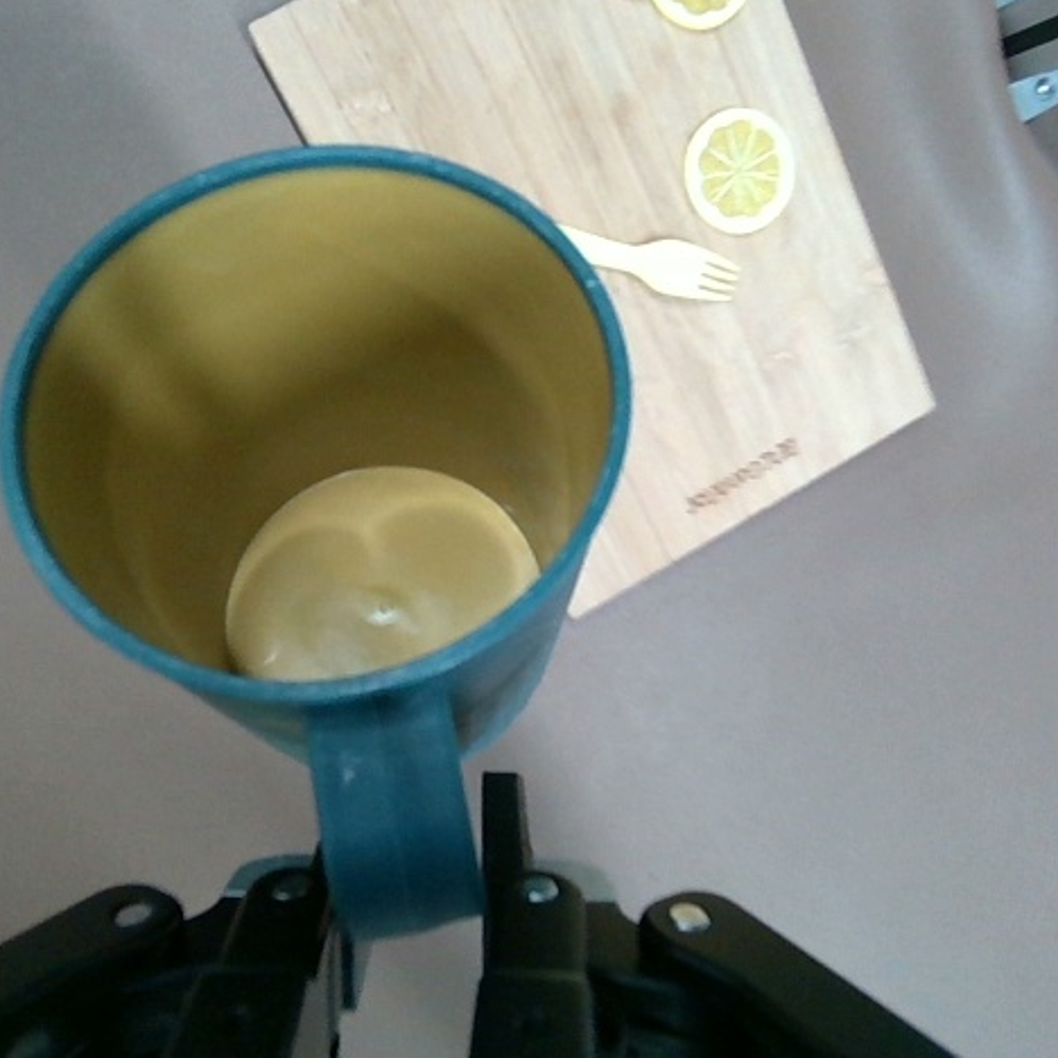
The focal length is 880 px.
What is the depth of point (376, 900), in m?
0.10
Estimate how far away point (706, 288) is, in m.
0.45
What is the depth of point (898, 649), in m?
0.53
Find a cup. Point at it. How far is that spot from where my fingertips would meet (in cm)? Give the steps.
Where the fingertips would meet: at (433, 856), depth ≈ 16.4 cm
Cup: at (304, 322), depth ≈ 15.1 cm
Forward = object depth − fingertip depth = 15.1 − 16.4 = -1.3 cm
Right of the fingertips ≈ -2.1 cm
Down from the fingertips ≈ -9.7 cm
Distance = √(forward² + right² + down²) = √((-1.3)² + (-2.1)² + (-9.7)²) = 10.0 cm
